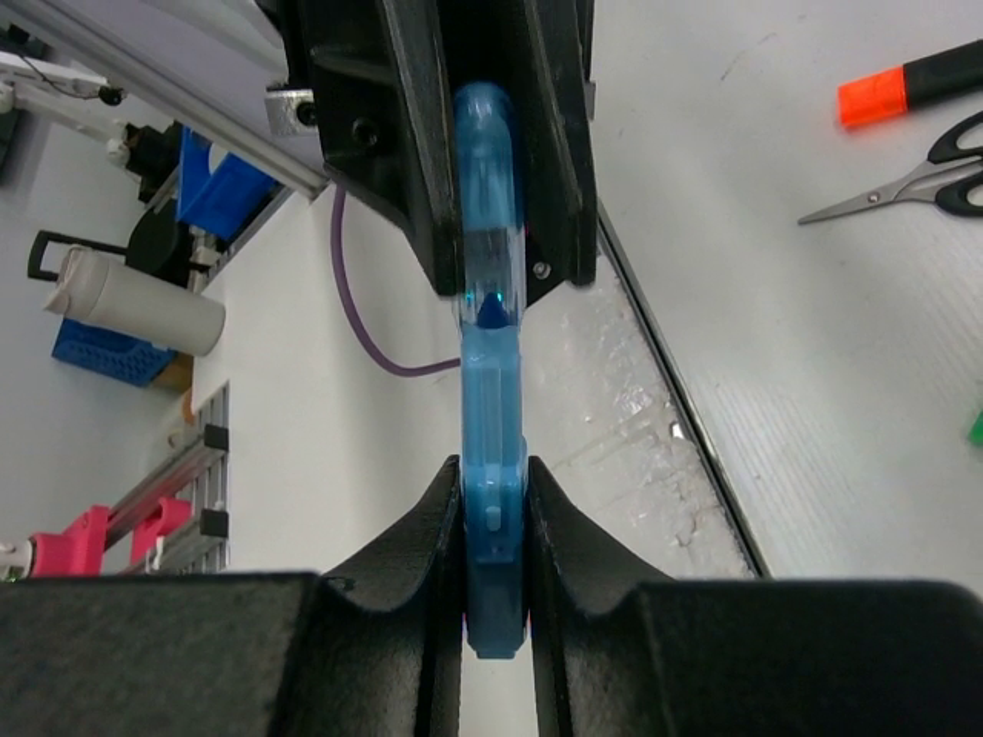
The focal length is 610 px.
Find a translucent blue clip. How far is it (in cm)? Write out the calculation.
Pixel: (492, 447)
Edges: (488, 83), (496, 657)
Size in pixels = √((496 - 488)² + (657 - 83)²) = 574 px
Actual size ≈ 10.1 cm
Distance from the camera = focal length · actual size / size in pixels = 610 · 10.1 / 574 = 10.7 cm
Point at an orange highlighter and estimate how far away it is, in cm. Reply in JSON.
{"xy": [906, 85], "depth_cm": 31.7}
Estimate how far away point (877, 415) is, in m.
0.29
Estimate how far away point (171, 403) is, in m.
2.42
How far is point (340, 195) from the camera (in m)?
0.71
